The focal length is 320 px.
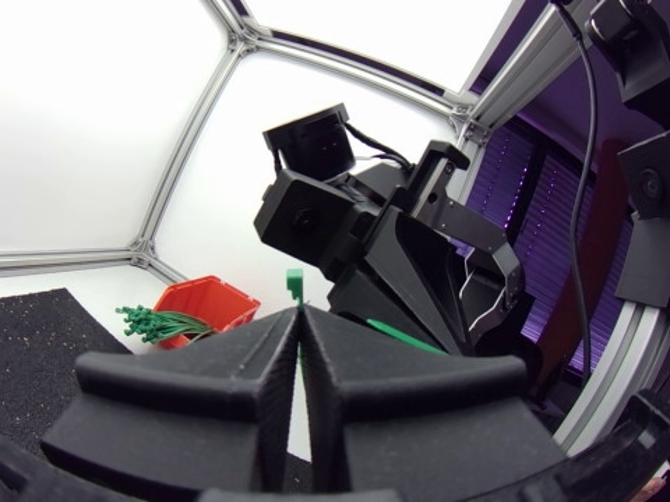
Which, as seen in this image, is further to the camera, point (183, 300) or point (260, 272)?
point (260, 272)

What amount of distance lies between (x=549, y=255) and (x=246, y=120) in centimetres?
268.1

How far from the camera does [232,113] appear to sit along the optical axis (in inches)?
32.23

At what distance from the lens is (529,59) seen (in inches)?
15.04

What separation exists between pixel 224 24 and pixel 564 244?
2.96m

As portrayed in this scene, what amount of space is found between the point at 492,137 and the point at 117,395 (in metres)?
2.99

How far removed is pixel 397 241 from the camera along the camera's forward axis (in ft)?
0.49

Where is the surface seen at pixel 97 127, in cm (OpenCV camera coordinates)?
(-51.3, -26.3, 50.6)

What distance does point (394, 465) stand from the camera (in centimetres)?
3.1

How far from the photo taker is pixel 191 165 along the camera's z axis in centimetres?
83.8

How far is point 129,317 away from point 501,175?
2.81 meters

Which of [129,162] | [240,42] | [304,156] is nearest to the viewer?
[304,156]

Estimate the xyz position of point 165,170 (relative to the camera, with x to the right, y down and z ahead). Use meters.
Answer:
(-0.494, -0.232, 0.810)

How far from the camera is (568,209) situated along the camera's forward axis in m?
2.30

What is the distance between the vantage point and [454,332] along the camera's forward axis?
0.406 ft

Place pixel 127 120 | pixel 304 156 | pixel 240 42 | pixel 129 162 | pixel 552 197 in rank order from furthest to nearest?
pixel 552 197 > pixel 240 42 > pixel 129 162 > pixel 127 120 > pixel 304 156

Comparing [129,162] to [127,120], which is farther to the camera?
[129,162]

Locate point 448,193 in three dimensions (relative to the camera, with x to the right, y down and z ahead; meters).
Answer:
(0.286, -0.139, 0.747)

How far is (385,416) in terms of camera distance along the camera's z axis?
0.04 metres

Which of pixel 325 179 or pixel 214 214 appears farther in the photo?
pixel 214 214

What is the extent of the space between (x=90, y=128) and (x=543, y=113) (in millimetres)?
2886

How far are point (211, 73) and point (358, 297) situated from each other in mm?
911

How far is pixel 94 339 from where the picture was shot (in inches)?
16.27
